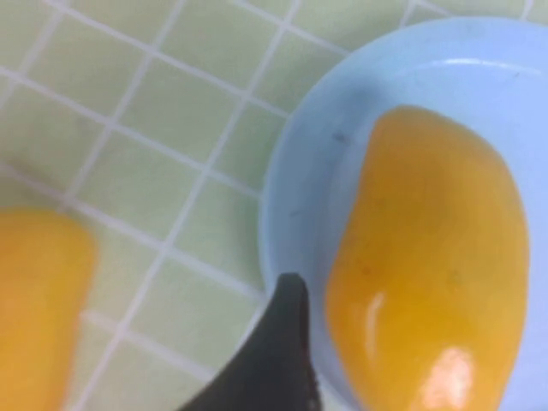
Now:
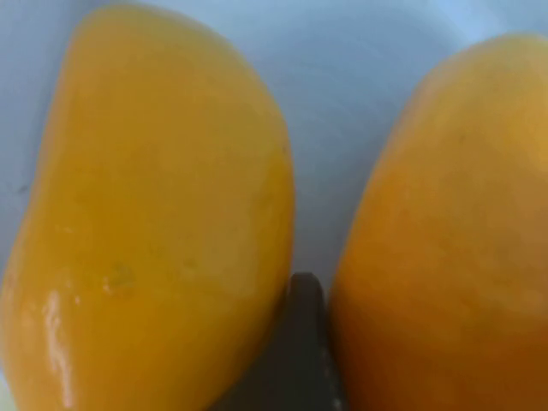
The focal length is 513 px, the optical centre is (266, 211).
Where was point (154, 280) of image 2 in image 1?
[460, 277]
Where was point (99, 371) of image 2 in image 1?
[422, 326]
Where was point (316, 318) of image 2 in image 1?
on the gripper
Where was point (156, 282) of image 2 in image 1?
[461, 279]
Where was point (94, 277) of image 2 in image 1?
[424, 268]
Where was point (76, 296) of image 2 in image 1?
[412, 277]
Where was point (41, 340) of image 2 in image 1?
[383, 300]
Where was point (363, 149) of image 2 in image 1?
out of view
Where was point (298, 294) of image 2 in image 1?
on the gripper
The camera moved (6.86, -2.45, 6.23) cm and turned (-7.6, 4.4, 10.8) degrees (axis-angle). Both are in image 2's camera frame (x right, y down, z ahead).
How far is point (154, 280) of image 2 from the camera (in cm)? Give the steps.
In image 1: (460, 277)
Lens distortion: small
Without the rotation = (460, 277) rotated by (7.6, -4.4, -10.8) degrees = (418, 175)
Disparity in x = 418 - 154 = 264 px
Pixels from centre = 418 - 266 = 152 px
Depth = (focal length * move right - pixels from centre * move ahead) / disparity = (513 * 6.86 - 152 * 6.23) / 264 = (3519.18 - 946.96) / 264 = 2572.22 / 264 = 9.7 cm
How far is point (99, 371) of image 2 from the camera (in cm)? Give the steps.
In image 1: (422, 326)
Lens distortion: small
Without the rotation = (422, 326) rotated by (7.6, -4.4, -10.8) degrees = (389, 229)
Disparity in x = 389 - 99 = 290 px
Pixels from centre = 389 - 266 = 123 px
Depth = (focal length * move right - pixels from centre * move ahead) / disparity = (513 * 6.86 - 123 * 6.23) / 290 = (3519.18 - 766.29) / 290 = 2752.89 / 290 = 9.5 cm
